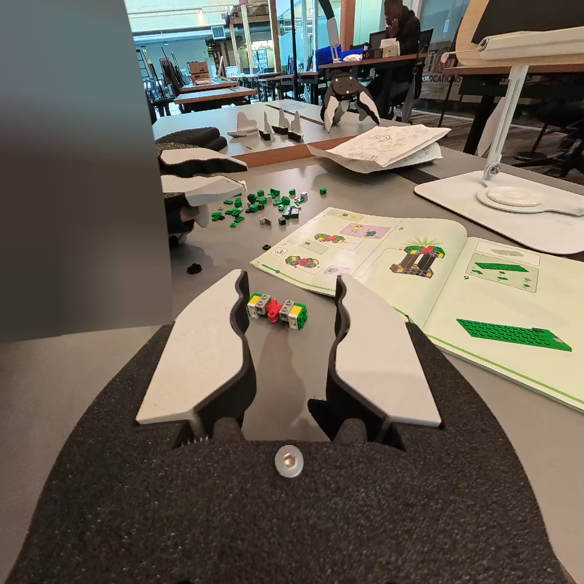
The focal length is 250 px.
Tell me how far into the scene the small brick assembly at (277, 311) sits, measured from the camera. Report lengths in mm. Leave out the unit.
213
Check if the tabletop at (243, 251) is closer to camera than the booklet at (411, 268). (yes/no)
No.
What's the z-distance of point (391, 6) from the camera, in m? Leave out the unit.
2.628
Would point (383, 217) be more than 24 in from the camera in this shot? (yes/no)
No.
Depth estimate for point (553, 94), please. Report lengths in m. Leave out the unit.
1.198
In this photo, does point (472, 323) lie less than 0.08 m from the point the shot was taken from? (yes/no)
No.
